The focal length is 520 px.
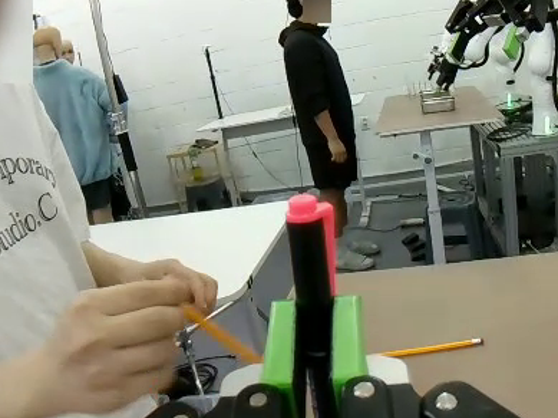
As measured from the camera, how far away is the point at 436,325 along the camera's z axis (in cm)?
76.5

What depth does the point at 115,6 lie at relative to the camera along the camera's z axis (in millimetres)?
4399

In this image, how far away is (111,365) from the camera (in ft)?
1.10

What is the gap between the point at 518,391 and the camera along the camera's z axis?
1.901 feet

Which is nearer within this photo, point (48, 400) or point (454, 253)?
point (48, 400)

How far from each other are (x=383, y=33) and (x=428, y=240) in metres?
1.77

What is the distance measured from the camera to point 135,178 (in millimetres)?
2085

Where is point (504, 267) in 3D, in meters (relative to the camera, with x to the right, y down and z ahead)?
(0.408, 0.110, 0.883)

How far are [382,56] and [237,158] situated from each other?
1531 mm

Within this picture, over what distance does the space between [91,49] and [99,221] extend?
2.45 m

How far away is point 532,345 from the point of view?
656 millimetres

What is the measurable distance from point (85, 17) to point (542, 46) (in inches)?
156.82

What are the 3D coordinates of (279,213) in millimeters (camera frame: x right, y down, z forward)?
(0, 12, 1440)

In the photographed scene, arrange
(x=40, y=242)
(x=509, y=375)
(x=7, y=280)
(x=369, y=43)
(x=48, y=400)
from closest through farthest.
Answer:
(x=48, y=400) → (x=7, y=280) → (x=40, y=242) → (x=509, y=375) → (x=369, y=43)

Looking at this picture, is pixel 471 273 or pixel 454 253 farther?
pixel 454 253

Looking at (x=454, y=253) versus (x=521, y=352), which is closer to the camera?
(x=521, y=352)

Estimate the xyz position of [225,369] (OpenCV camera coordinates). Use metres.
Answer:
(-0.257, 0.760, 2.382)

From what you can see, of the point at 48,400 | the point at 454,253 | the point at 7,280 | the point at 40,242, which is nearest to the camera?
the point at 48,400

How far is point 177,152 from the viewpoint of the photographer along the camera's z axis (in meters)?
4.26

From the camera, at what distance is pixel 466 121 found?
2249mm

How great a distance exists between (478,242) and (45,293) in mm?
2307

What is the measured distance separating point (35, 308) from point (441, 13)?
396.7 cm

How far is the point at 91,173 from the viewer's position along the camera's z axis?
266.4 cm
